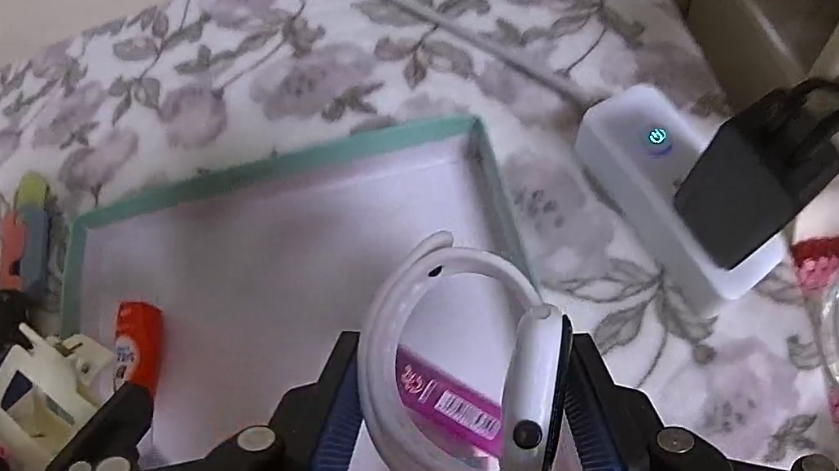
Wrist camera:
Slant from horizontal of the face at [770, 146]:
15°
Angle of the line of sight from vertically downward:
26°
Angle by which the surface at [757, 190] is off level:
89°
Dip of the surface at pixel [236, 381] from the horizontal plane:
0°
